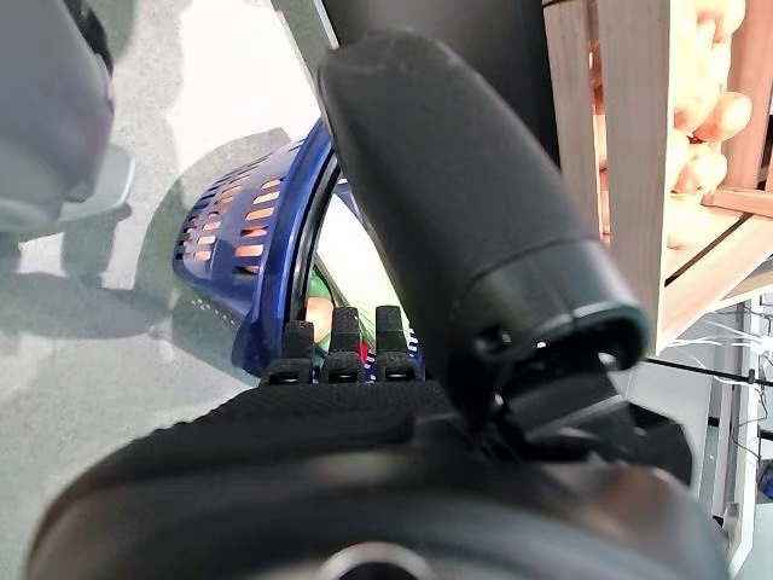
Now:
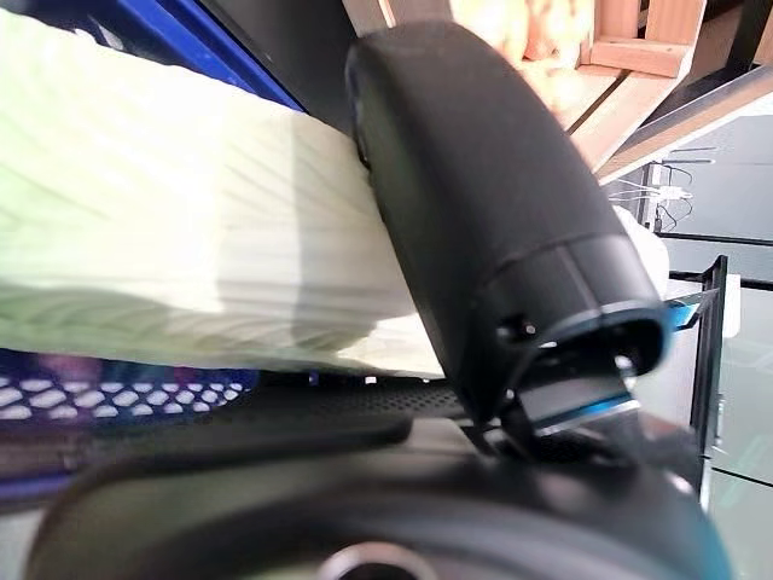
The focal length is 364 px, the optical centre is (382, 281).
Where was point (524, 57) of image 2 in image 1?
[672, 190]
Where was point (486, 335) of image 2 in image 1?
on the gripper
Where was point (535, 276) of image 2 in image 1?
moved
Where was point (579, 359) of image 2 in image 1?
on the gripper
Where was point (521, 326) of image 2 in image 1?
on the gripper
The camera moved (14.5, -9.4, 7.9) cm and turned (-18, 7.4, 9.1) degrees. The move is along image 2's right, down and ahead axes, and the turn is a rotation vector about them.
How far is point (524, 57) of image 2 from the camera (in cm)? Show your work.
Same point in image 1: (672, 190)
Lens distortion: small
Without the rotation = (672, 190) rotated by (18, -7.4, -9.1) degrees = (612, 22)
Parallax in x = 612 - 524 = 88 px
Pixels from centre = 612 - 382 = 230 px
Depth = (focal length * move right - pixels from centre * move ahead) / parallax = (364 * 14.5 - 230 * 7.9) / 88 = (5278 - 1817) / 88 = 3461 / 88 = 39.3 cm
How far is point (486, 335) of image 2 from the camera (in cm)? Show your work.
Same point in image 1: it moves with the camera, so can't triangulate
Depth ~ 5.4 cm
